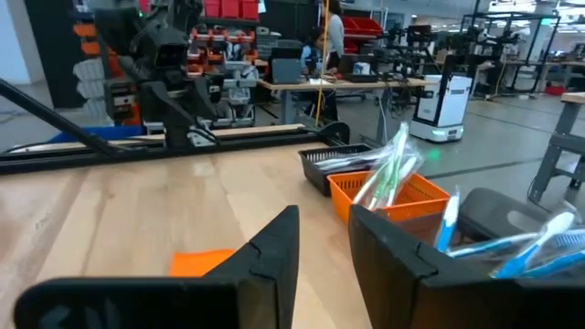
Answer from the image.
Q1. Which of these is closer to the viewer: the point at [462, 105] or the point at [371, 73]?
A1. The point at [371, 73] is closer.

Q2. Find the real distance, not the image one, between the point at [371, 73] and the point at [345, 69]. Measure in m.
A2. ~0.25 m

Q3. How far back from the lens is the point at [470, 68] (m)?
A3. Its depth is about 3.39 m.

